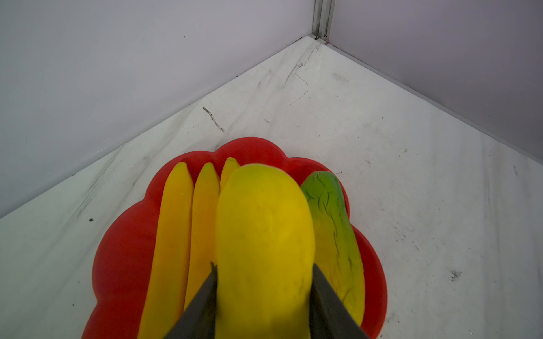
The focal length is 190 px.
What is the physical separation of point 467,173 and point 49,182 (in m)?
0.593

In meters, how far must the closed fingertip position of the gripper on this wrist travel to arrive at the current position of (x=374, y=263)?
0.112

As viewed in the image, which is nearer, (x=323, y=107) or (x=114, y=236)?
(x=114, y=236)

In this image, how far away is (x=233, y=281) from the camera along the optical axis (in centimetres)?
6.7

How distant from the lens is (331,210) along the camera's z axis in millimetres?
150

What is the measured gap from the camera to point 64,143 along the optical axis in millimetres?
283

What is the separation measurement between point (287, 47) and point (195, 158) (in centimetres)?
31.5

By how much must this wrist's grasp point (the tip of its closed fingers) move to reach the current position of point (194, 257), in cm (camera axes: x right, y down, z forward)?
(-6.9, 3.1, 9.1)

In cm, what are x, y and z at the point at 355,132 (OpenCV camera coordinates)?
(13.3, -4.8, 28.4)

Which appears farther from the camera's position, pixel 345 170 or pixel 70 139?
pixel 70 139

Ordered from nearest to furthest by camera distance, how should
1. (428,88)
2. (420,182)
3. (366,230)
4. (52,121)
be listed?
(366,230) → (420,182) → (52,121) → (428,88)

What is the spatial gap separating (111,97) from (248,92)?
0.211 meters

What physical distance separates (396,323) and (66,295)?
0.345 m

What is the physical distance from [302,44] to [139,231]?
1.390ft

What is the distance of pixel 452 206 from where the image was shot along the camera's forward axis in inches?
8.77

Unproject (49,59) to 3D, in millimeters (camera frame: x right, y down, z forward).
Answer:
(-259, -120, 226)

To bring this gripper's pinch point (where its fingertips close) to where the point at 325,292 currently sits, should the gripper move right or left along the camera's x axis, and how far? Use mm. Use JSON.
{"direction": "right", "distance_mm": 23}

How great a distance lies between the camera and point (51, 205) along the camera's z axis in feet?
0.880

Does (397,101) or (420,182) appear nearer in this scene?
(420,182)

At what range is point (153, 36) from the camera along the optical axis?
0.900ft

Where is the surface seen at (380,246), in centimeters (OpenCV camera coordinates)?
(12.5, 8.2, 20.9)

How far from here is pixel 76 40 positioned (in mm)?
230

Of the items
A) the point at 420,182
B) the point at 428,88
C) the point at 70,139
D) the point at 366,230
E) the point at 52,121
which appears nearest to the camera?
the point at 366,230

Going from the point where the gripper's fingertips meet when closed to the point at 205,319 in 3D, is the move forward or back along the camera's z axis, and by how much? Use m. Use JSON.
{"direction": "back", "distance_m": 0.029}

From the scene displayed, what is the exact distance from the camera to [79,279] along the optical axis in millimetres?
219

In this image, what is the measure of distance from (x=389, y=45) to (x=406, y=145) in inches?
8.79

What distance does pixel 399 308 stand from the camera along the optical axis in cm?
18.2
